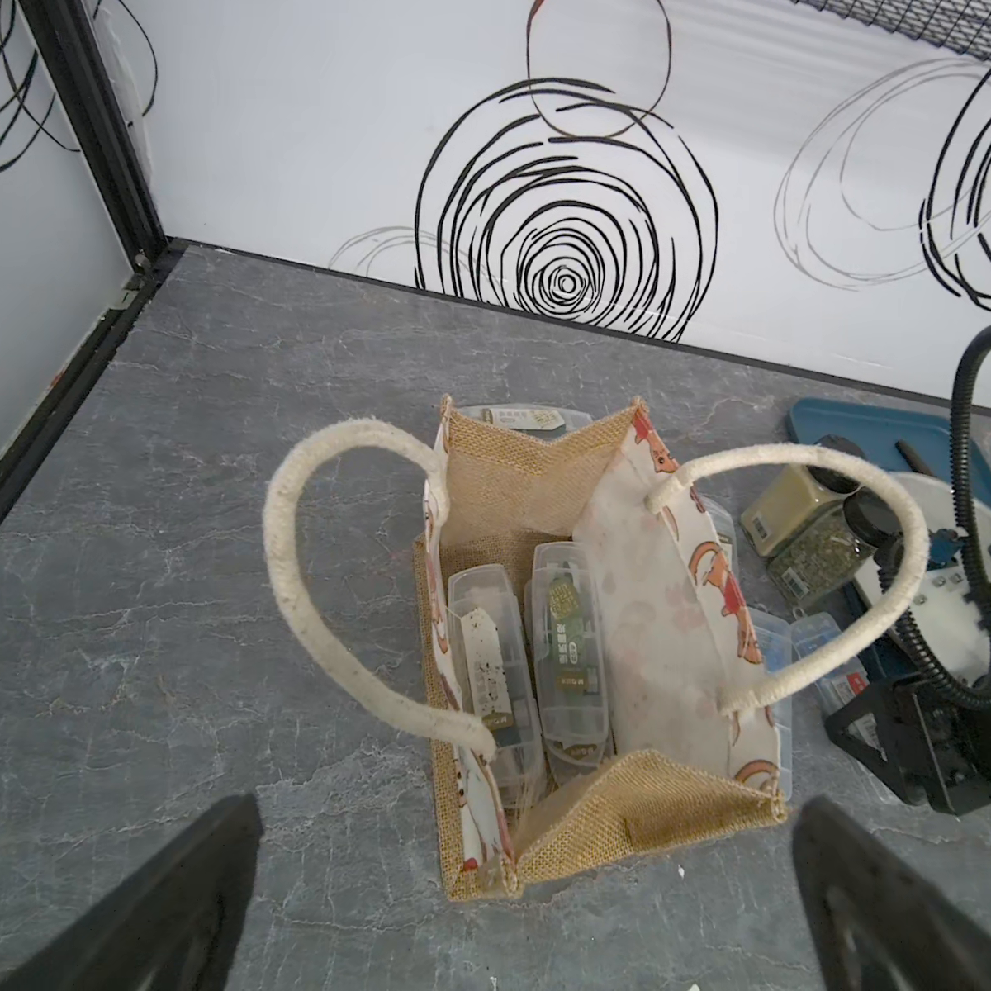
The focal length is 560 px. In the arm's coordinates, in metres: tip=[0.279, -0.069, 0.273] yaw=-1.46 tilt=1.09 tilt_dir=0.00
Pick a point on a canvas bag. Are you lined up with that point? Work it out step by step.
Canvas bag: at (599, 486)
Where the gripper would land if it went straight down: (427, 882)
Gap right in the picture ~ 0.092 m
Gap up in the picture ~ 0.212 m
Picture right, in the arm's axes = (cos(yaw), sin(yaw)) = (cos(-1.46), sin(-1.46)) = (0.111, -0.994)
Picture up, in the arm's axes = (-sin(yaw), cos(yaw)) = (0.994, 0.111)
Move = gap right * picture right + gap up * picture up = 0.092 * (0.111, -0.994) + 0.212 * (0.994, 0.111) = (0.221, -0.068) m
Target = tip + move = (0.279, -0.069) + (0.221, -0.068) = (0.500, -0.137) m
Distance to move = sqrt(0.221**2 + (-0.068)**2) = 0.231 m
Lined up (within 0.02 m)? 0.231 >= 0.02, so no
